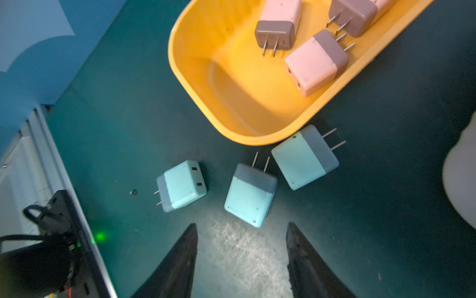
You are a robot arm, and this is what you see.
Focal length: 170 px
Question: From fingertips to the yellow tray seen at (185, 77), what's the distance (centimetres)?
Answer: 13.8 centimetres

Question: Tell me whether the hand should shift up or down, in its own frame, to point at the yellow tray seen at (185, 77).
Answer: up

